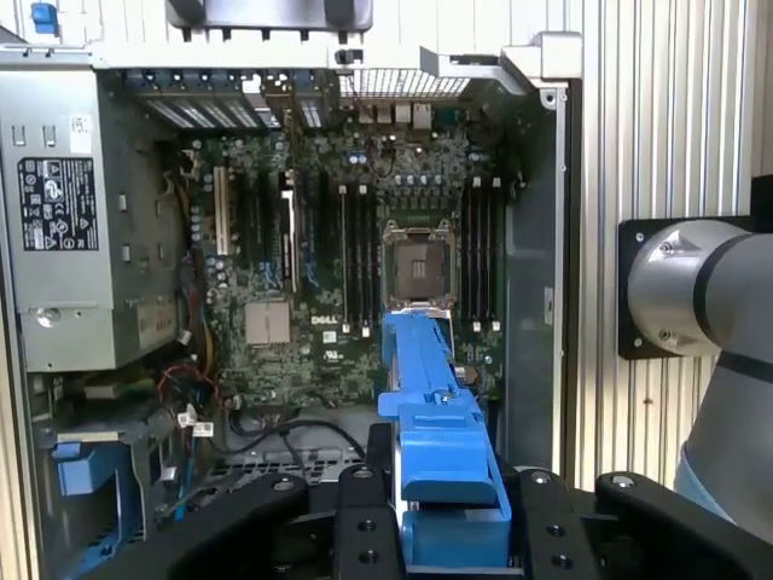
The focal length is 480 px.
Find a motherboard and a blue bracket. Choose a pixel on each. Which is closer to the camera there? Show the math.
Motherboard: at (323, 232), depth ≈ 49.4 cm
Blue bracket: at (447, 453), depth ≈ 10.9 cm
Compare the depths: 10.9 < 49.4
Closer: blue bracket
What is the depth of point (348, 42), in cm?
49.4
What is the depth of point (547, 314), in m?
0.40
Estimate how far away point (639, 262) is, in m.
0.54
